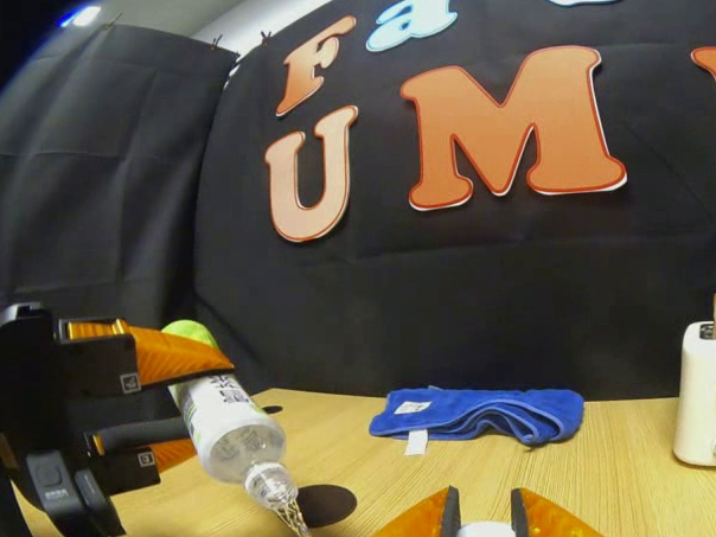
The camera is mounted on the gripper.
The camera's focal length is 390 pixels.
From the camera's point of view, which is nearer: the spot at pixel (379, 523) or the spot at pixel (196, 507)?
the spot at pixel (379, 523)
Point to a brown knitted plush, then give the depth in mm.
no brown knitted plush visible
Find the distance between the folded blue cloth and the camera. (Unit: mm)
438 mm
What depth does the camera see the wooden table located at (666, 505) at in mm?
171 mm
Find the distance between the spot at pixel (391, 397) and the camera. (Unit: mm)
623 mm
